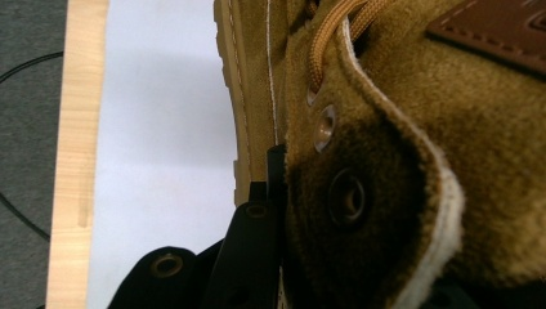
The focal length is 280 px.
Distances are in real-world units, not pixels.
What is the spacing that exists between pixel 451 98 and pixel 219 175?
0.315 meters

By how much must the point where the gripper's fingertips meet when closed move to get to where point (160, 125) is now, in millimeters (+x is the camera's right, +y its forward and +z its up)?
(-146, 225, 43)

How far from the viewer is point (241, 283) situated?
5.5cm

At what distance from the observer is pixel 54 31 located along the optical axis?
85.3 cm

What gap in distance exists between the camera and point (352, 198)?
0.207 feet

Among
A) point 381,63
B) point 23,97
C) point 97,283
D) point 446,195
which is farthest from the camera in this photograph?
point 23,97

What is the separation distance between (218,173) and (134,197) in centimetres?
10.2

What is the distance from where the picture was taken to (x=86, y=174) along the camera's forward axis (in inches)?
13.11

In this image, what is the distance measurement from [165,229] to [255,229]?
0.304 meters

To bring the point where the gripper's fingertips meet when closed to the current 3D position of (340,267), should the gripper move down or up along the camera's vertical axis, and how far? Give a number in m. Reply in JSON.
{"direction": "down", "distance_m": 0.017}

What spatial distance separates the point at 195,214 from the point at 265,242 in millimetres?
300

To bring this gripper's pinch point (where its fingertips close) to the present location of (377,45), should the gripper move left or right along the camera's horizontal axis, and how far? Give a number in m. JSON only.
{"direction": "right", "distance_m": 0.021}

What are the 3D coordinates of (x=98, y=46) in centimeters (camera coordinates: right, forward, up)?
(-21.0, 33.4, 13.0)

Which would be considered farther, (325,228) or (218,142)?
(218,142)

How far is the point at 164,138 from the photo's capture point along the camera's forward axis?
34.0 centimetres

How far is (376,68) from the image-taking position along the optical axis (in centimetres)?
7.8

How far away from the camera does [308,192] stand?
0.076 meters

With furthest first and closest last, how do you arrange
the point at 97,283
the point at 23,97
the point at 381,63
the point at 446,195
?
1. the point at 23,97
2. the point at 97,283
3. the point at 381,63
4. the point at 446,195

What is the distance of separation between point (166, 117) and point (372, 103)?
0.316 m

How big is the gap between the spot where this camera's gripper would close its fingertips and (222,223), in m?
0.266

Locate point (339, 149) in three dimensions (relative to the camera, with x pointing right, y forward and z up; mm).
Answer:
(16, 69, 1)

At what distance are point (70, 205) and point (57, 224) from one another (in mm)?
26

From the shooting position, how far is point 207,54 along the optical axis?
1.152ft

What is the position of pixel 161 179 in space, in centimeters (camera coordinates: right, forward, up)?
(-13.5, 33.9, -3.0)

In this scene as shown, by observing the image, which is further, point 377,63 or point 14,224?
point 14,224

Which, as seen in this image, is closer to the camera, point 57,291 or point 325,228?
point 325,228

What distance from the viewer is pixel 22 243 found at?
854mm
